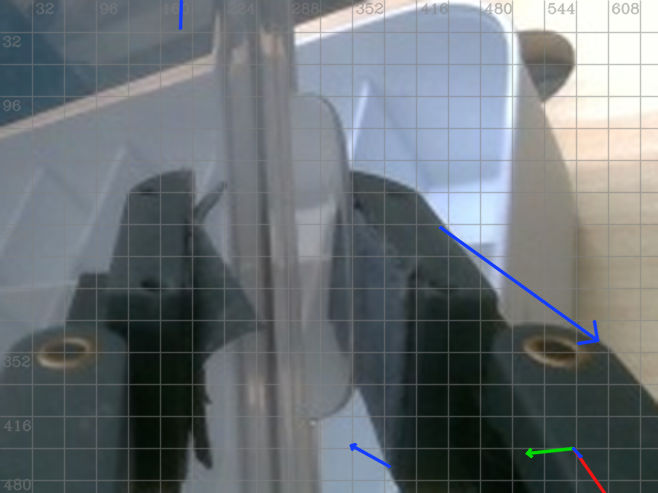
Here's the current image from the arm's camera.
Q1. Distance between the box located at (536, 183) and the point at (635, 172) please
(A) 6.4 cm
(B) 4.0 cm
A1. A

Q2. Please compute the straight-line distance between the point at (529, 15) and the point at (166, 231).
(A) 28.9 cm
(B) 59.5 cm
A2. A

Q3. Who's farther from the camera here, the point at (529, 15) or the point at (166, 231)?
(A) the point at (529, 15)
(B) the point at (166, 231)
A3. A

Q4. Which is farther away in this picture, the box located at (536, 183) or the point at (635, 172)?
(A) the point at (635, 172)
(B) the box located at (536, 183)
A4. A

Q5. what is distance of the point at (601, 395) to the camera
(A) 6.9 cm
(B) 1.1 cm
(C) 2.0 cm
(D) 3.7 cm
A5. A

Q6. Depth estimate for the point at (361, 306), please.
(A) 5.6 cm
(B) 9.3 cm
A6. B

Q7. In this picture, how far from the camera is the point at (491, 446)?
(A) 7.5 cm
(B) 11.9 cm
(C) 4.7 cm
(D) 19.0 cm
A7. A

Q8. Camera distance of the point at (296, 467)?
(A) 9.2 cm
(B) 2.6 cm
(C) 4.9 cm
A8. A

